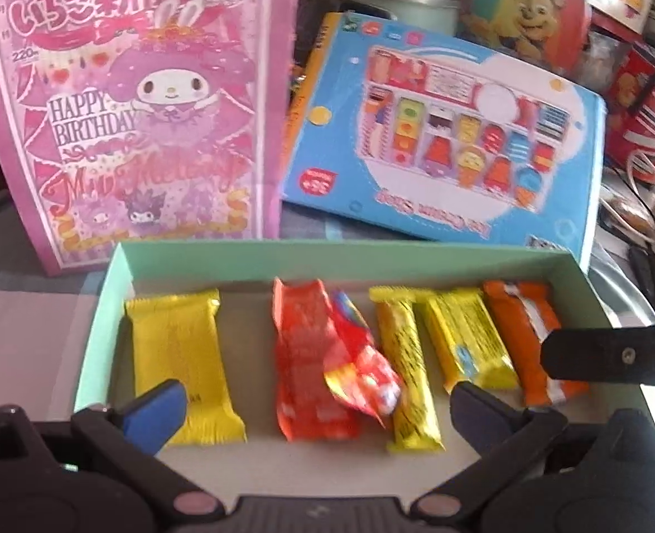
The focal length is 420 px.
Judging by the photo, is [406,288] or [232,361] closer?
[232,361]

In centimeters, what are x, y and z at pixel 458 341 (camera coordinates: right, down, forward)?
(9.9, 5.6, 29.8)

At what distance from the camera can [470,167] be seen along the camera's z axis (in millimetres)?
391

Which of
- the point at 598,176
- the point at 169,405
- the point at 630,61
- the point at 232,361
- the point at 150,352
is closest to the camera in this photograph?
the point at 169,405

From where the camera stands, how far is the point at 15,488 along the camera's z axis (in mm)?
49

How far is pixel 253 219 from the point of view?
1.115 ft

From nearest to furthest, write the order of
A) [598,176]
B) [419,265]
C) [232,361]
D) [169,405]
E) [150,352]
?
1. [169,405]
2. [150,352]
3. [232,361]
4. [419,265]
5. [598,176]

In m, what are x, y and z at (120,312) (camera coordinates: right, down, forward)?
(-0.151, 0.032, 0.275)

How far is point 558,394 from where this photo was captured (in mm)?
285

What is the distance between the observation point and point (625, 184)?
2.077 feet

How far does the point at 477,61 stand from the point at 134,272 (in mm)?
405

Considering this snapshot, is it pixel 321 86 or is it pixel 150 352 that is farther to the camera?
pixel 321 86

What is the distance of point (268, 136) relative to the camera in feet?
0.960

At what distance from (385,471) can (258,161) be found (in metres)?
0.238

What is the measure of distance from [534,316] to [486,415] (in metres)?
0.248

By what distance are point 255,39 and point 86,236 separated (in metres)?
0.204

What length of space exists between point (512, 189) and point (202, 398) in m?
0.341

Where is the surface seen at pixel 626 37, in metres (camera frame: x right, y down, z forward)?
(0.701, -0.543, 0.667)

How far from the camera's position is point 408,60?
0.406m

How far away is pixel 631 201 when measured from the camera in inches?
22.50

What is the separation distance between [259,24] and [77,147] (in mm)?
152

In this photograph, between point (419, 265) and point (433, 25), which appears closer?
point (419, 265)

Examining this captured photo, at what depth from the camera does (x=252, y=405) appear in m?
0.265
